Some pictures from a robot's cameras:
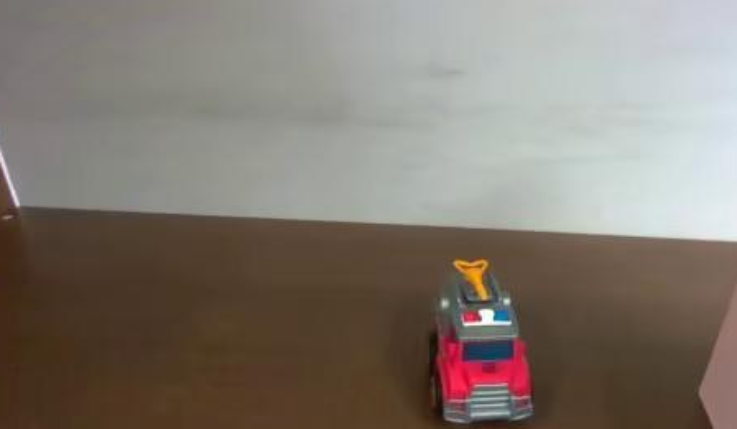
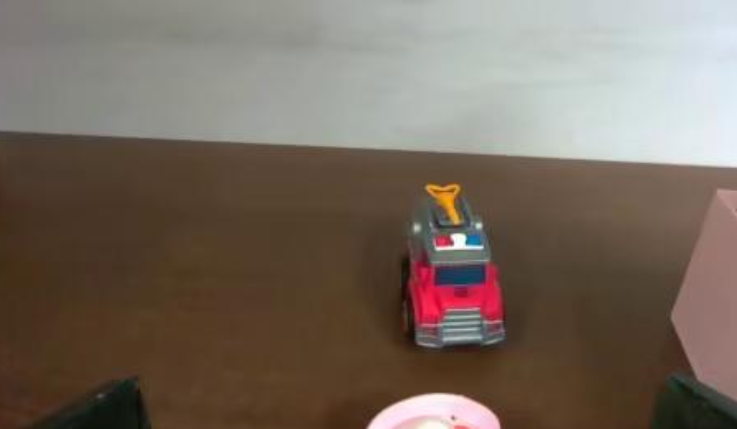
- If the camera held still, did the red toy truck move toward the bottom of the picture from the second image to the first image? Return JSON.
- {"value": "yes"}
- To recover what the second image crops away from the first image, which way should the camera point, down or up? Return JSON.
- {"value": "up"}
